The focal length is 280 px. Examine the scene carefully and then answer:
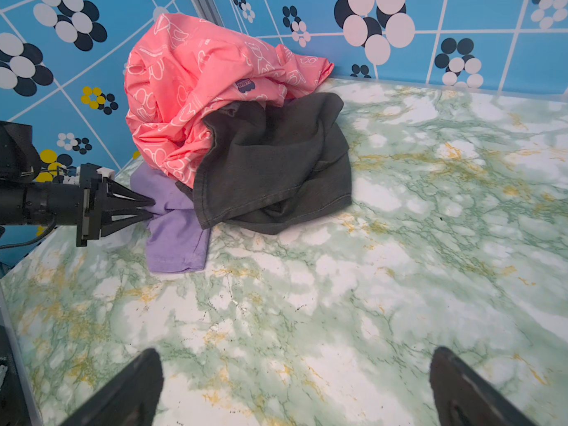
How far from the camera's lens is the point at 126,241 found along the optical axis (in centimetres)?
50.4

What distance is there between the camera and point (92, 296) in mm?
452

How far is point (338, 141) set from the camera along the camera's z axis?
0.44 metres

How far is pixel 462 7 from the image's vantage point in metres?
0.41

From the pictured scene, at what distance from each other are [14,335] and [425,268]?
0.61 meters

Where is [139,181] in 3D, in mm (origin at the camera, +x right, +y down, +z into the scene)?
(-260, -55, 508)

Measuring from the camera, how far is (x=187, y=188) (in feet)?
1.39

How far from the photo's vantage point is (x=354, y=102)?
1.726 ft

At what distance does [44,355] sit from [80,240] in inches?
6.38

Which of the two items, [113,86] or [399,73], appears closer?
[399,73]

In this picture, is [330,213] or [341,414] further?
[330,213]

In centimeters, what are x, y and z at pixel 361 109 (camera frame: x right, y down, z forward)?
(14.7, -18.1, 50.6)

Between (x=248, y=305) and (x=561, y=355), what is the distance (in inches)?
12.04

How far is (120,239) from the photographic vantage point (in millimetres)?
512

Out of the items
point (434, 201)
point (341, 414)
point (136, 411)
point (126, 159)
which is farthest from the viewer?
point (126, 159)

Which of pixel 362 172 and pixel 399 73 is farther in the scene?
pixel 399 73

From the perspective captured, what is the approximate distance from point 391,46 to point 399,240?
0.39 meters

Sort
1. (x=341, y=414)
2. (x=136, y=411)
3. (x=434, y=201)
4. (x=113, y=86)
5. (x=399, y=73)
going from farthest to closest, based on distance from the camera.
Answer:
1. (x=113, y=86)
2. (x=399, y=73)
3. (x=434, y=201)
4. (x=341, y=414)
5. (x=136, y=411)

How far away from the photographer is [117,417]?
0.243 ft

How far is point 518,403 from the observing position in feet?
0.73

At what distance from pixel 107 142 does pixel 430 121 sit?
2.308 ft

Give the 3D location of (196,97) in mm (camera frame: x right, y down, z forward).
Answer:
(-123, -154, 391)

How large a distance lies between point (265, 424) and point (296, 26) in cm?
68.8
